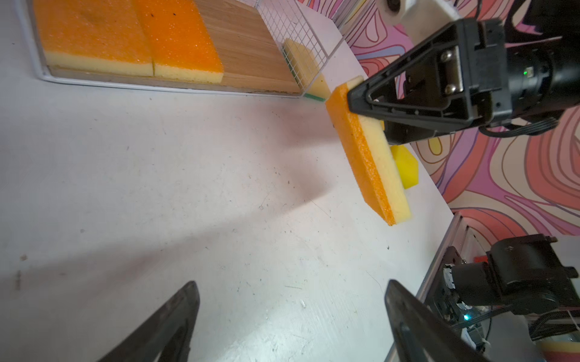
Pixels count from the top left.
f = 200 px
In this wrist-cam shot, is the bright yellow sponge at (x=407, y=165) right of the fingers? Answer yes or no.
Answer: yes
How much farther forward along the approach axis is the bright yellow sponge at (x=407, y=165) than the fingertips in centimeters? Just the number.
Answer: 34.1
